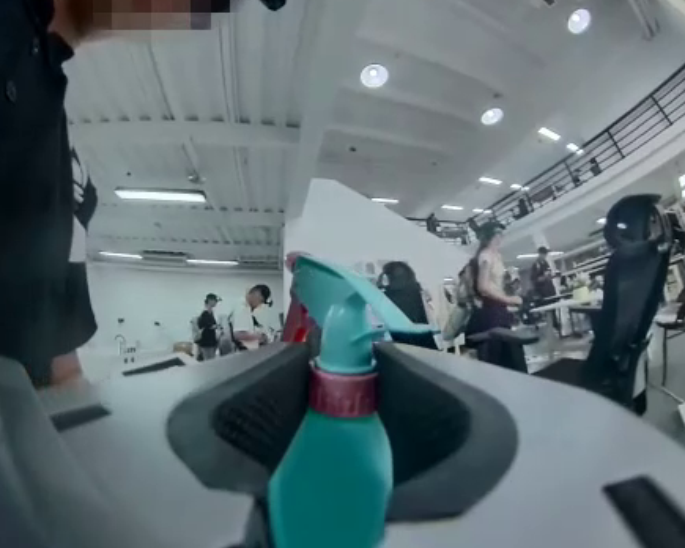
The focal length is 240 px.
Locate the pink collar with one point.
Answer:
(344, 391)

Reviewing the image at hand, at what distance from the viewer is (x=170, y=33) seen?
2.899ft

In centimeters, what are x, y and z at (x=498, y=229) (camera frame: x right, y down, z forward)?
(121.3, -30.9, 163.7)

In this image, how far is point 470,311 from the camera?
65.96 inches

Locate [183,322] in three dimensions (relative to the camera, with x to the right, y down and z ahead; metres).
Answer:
(-3.462, 1.168, 4.739)

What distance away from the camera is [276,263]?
5508 mm

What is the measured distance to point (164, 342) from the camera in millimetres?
4454

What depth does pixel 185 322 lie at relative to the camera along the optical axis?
474.9 centimetres

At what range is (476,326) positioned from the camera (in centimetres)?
162.1

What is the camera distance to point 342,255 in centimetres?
357.1

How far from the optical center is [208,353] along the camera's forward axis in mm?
3457
